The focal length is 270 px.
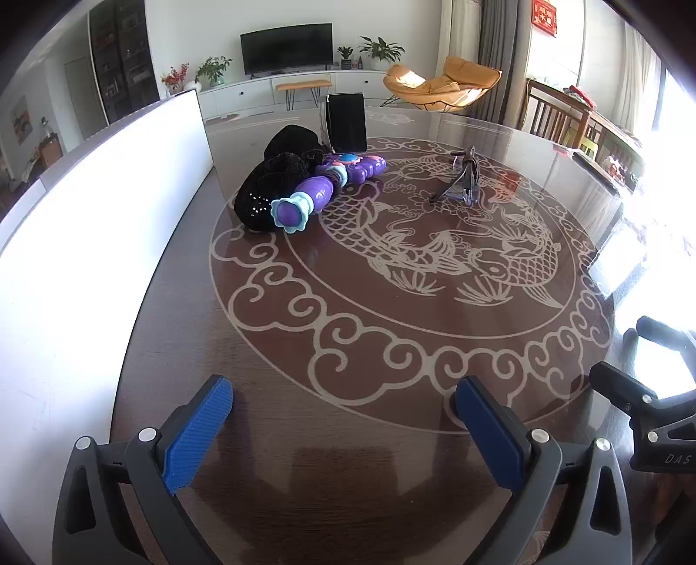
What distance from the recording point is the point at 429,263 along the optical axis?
15.9 centimetres

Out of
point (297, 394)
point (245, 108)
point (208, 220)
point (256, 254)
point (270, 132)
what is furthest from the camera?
point (245, 108)

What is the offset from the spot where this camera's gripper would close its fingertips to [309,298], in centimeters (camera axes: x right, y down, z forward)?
(-1.7, -3.6, 1.4)

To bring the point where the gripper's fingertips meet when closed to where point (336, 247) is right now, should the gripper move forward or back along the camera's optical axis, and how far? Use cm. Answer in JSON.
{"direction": "forward", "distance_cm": 3.7}

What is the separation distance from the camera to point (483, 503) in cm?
7.9

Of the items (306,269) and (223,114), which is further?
(223,114)

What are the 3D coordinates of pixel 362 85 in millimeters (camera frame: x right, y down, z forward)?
(199, -2076, 1957)

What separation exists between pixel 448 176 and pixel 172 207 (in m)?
0.257

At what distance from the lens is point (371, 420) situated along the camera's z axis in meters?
0.106

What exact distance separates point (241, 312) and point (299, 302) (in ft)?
0.107

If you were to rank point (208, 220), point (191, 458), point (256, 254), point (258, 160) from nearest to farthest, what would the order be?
1. point (191, 458)
2. point (256, 254)
3. point (208, 220)
4. point (258, 160)

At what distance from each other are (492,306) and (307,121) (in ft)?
1.222

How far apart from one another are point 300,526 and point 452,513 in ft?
0.206

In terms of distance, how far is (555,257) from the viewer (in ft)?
0.547

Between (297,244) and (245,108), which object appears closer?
(297,244)

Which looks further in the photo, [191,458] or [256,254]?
[256,254]

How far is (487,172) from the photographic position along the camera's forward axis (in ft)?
0.813

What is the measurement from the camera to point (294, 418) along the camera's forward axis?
107mm

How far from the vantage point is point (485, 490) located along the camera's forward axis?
0.271 ft

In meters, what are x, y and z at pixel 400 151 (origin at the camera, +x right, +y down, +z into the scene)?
(0.067, -0.169, 0.264)

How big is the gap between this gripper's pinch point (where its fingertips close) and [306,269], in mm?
63

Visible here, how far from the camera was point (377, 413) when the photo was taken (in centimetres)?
10.8

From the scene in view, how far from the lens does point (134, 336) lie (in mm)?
129

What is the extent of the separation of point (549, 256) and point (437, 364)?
0.485 ft

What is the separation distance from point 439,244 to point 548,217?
0.505 feet

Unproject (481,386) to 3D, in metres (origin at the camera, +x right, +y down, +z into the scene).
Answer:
(0.057, 0.034, 0.095)

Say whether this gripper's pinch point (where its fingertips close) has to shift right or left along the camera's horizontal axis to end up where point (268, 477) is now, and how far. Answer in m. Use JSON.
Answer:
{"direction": "left", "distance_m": 0.030}
